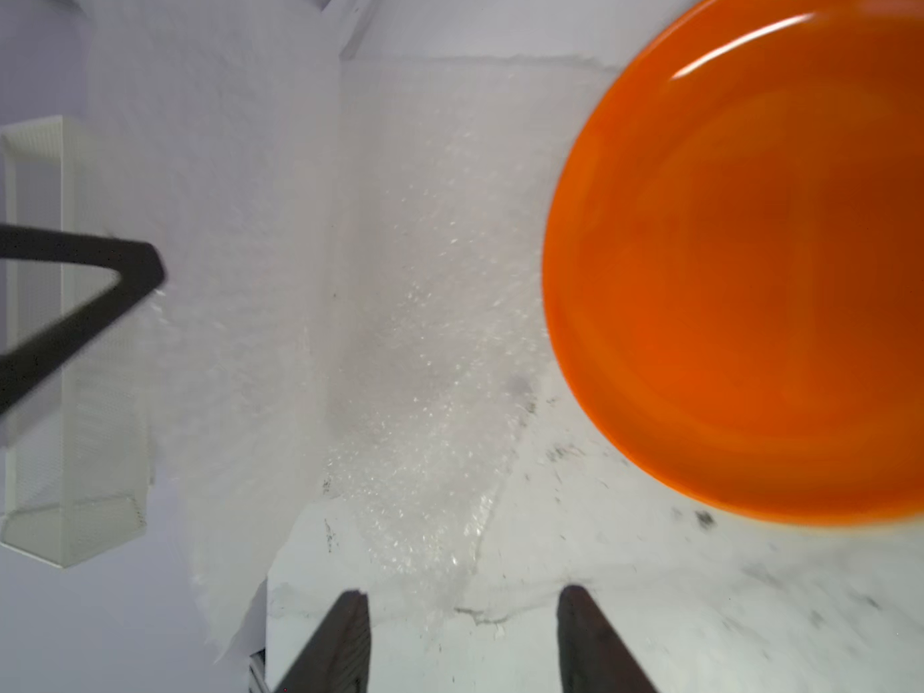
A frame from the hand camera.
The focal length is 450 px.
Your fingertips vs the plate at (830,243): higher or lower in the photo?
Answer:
In the photo, the fingertips appear lower than the plate at (830,243).
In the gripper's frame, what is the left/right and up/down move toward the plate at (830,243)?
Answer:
The gripper should go 108 mm right and 58 mm up.
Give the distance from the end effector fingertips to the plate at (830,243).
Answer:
I'd put it at 142 mm.
